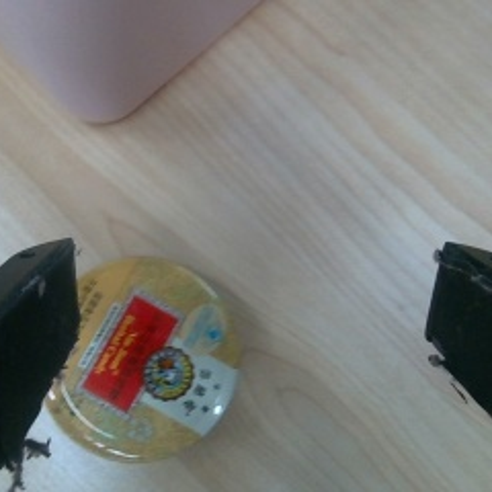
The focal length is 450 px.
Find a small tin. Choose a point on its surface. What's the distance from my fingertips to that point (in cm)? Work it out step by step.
Where the fingertips would meet: at (243, 271), depth ≈ 11.2 cm
Small tin: at (142, 359), depth ≈ 15.3 cm
Forward = object depth - fingertip depth = 15.3 - 11.2 = 4.1 cm
Right of the fingertips ≈ -3.1 cm
Down from the fingertips ≈ 3.3 cm
Straight-line distance = √(forward² + right² + down²) = √(4.1² + (-3.1)² + 3.3²) = 6.1 cm
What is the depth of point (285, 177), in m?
0.193
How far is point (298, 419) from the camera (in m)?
0.177
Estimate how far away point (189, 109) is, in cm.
19.4
